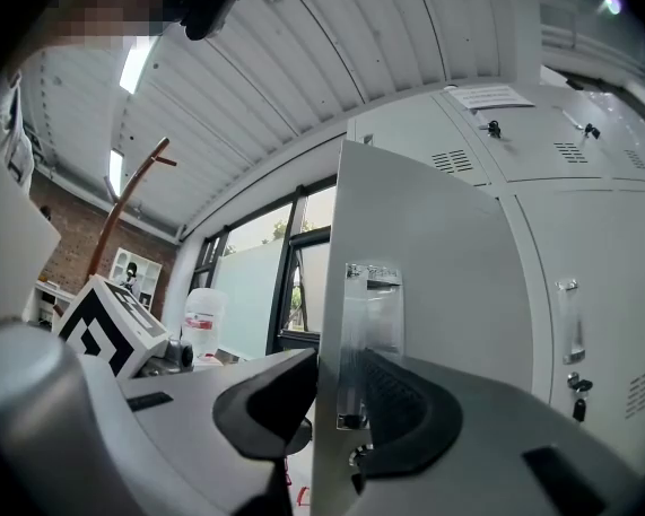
Q1. Which is the more faraway one, point column 330, row 167 or point column 452, row 151?
A1. point column 330, row 167

Q2. Where along the depth axis is point column 268, row 260, counting from the camera? In meters, please.
A2. 1.75

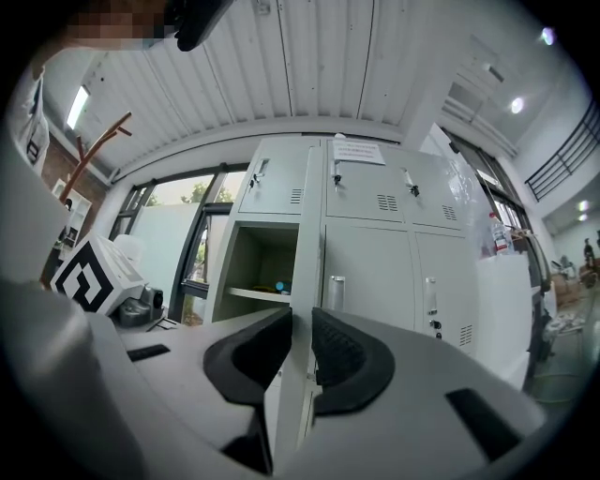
Q3. Which is the more faraway one, point column 427, row 222 or point column 215, row 155?
A3. point column 215, row 155

Q4. Where along the depth axis is point column 297, row 270, counting from the camera? In meters, please.
A4. 0.12

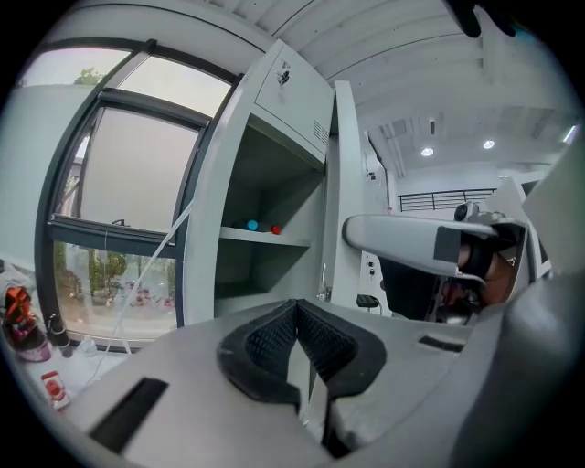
Q5. Which is the more faraway one, point column 383, row 205 or point column 309, row 142?
A5. point column 383, row 205

Q6. Where along the depth axis is point column 274, row 156, counting from the camera? In meters, please.
A6. 0.35

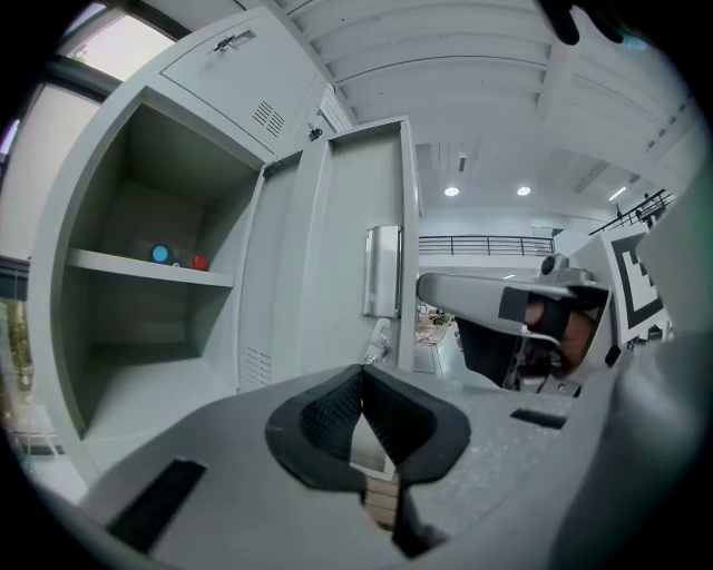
Q7. Which is the more faraway one, point column 251, row 288 or point column 225, row 214?
A7. point column 225, row 214

Q8. Where along the depth axis is point column 467, row 311, counting from the camera? In meters, please.
A8. 0.09

